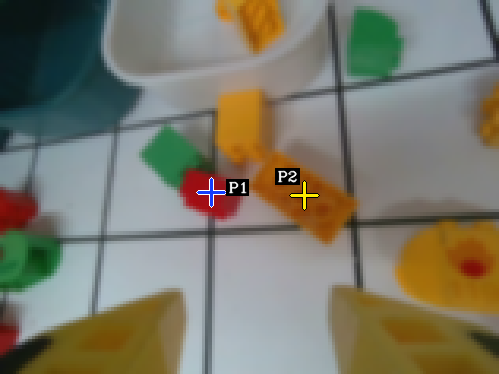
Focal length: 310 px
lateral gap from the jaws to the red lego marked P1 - Left: 2.7 cm.
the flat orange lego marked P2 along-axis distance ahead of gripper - 10.3 cm.
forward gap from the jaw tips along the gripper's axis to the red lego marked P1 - 11.0 cm.
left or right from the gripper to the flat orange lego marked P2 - Right.
